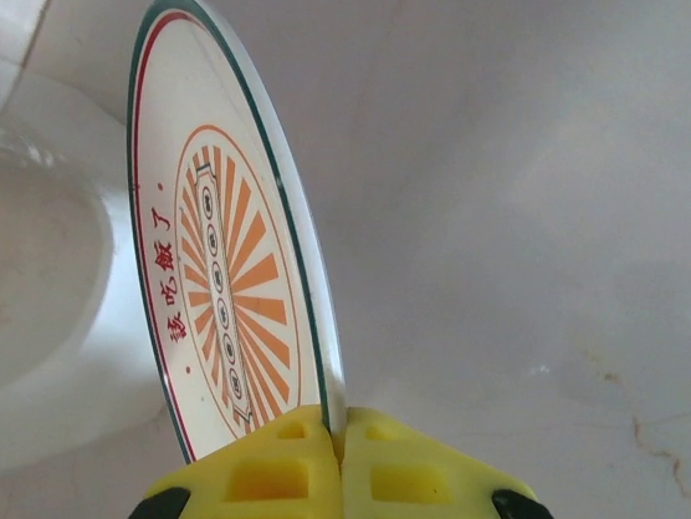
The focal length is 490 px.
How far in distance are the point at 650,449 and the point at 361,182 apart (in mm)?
193

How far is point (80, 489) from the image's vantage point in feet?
1.37

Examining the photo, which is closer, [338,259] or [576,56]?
[576,56]

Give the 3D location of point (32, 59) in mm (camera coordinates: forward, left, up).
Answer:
(497, 326, 209)

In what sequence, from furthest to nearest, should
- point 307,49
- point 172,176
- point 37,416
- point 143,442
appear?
point 143,442 → point 307,49 → point 37,416 → point 172,176

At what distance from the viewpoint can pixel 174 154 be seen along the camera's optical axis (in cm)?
17.1

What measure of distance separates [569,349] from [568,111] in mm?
112

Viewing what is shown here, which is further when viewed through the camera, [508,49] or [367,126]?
[367,126]

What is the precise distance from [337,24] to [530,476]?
276mm

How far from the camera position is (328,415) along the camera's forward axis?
0.08 m

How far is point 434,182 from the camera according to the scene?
0.27 meters

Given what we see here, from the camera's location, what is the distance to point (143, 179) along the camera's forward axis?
0.20 m

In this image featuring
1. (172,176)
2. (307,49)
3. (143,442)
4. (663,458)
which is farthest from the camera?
(143,442)

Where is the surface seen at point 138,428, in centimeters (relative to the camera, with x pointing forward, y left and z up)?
(38.2, 16.4, -13.4)

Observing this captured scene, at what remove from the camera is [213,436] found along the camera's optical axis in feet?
0.64

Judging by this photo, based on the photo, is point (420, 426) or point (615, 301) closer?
point (615, 301)

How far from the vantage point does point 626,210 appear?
0.718 ft

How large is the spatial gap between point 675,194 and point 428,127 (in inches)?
4.76

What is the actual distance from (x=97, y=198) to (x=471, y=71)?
8.17 inches

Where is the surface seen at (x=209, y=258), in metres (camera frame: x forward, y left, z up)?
(0.174, 0.049, 0.000)

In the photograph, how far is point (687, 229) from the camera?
20.7 centimetres

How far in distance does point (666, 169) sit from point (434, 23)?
14.1 cm

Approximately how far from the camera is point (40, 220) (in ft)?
0.70
